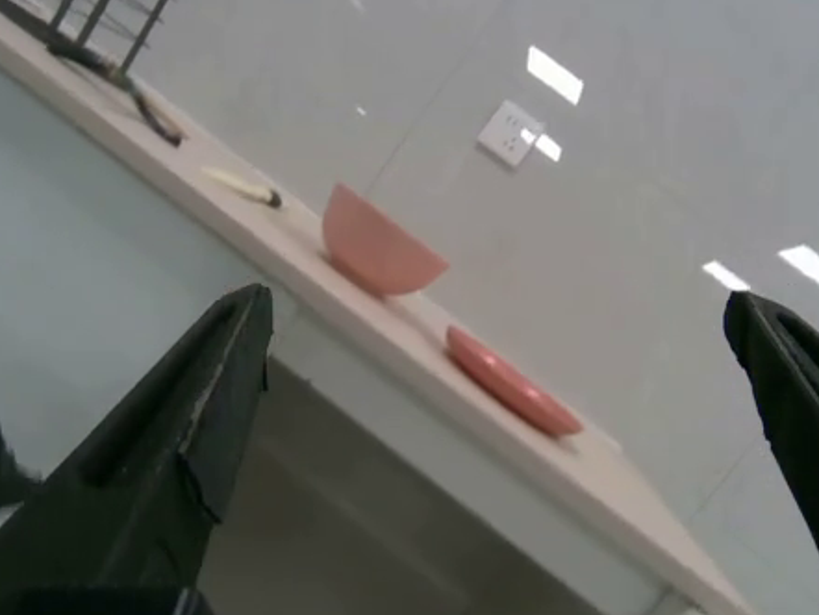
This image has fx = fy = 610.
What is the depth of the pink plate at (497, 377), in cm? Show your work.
Physical size ≈ 14.9 cm
Edges: (447, 338), (571, 435)
Size in pixels = √((571 − 447)² + (435 − 338)²) = 157 px
Distance = focal length × physical size ÷ size in pixels = 610 × 14.9 ÷ 157 = 57.9 cm
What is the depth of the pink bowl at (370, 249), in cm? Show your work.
Physical size ≈ 12.1 cm
Edges: (325, 215), (421, 287)
Size in pixels = √((421 − 325)² + (287 − 215)²) = 120 px
Distance = focal length × physical size ÷ size in pixels = 610 × 12.1 ÷ 120 = 61.5 cm
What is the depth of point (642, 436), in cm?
101.1
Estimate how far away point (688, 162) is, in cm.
99.6
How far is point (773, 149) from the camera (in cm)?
98.0
